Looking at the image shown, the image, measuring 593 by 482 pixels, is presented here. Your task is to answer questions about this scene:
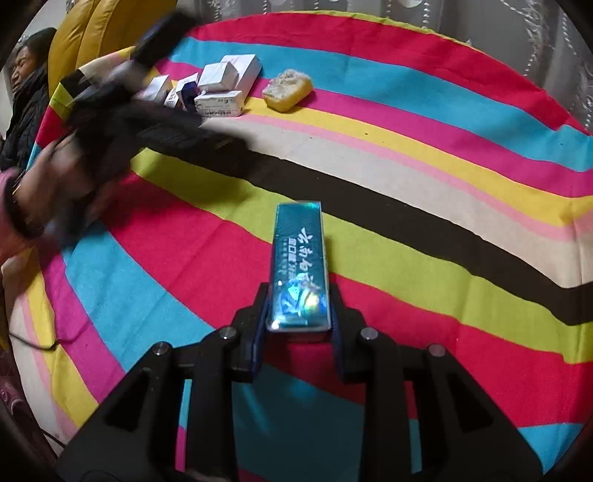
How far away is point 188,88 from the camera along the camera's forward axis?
27.0 cm

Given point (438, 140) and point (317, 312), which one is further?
point (438, 140)

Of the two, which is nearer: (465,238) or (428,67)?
(465,238)

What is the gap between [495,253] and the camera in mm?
141

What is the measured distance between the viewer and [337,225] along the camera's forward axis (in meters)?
0.159

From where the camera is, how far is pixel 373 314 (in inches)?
4.72

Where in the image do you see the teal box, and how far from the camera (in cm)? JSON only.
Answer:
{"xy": [300, 267], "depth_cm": 10.5}

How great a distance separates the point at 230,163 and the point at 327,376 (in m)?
0.195

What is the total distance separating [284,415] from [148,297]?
0.110 meters

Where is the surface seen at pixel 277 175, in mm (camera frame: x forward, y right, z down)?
(194, -19, -51)

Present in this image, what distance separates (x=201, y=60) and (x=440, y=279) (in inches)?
19.93

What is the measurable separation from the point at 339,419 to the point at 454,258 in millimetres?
133

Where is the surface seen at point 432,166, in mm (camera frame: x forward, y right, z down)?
(210, 144, -73)

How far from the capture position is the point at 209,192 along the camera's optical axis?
0.594 feet

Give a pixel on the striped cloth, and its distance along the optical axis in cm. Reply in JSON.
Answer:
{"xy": [445, 155], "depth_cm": 22.6}

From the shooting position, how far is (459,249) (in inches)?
5.72

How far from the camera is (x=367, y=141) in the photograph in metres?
0.234

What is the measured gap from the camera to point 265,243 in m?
0.150

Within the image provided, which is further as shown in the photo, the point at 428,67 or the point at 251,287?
the point at 428,67

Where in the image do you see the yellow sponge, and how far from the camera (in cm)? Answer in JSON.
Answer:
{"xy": [288, 90], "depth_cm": 26.2}
